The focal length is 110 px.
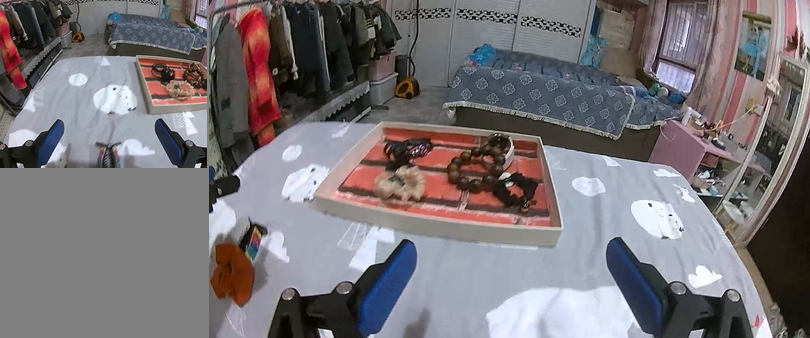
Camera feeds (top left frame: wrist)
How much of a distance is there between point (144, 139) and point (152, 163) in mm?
55

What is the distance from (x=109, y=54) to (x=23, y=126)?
83.36 inches

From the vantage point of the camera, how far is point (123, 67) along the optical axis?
0.389 m

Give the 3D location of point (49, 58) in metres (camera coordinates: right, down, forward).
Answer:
(-1.012, -0.480, 1.873)

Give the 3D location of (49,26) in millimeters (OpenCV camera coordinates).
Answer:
(-813, -870, 1360)

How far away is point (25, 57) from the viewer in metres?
1.442

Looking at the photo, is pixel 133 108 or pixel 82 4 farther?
pixel 82 4

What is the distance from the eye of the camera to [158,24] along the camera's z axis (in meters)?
2.269

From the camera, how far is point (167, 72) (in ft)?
1.031

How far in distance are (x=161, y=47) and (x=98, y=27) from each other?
2.338 meters

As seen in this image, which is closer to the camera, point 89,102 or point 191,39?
point 89,102

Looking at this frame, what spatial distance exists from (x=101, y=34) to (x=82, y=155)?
3571mm

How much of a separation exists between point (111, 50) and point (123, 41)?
915 mm

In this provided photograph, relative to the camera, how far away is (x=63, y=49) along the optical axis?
2.562 m

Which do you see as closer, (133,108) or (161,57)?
(133,108)

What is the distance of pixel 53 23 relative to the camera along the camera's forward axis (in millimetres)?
1634

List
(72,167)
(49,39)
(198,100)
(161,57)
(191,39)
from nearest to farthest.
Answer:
1. (72,167)
2. (198,100)
3. (161,57)
4. (191,39)
5. (49,39)

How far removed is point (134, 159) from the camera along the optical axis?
0.534 feet

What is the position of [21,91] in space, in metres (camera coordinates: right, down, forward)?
(-1.015, 0.076, 1.088)

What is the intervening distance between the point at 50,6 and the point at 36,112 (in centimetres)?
201.4

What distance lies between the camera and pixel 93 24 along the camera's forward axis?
10.081 ft

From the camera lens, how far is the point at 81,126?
0.225 m

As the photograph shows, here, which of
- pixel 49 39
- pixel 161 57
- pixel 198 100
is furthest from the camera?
pixel 49 39
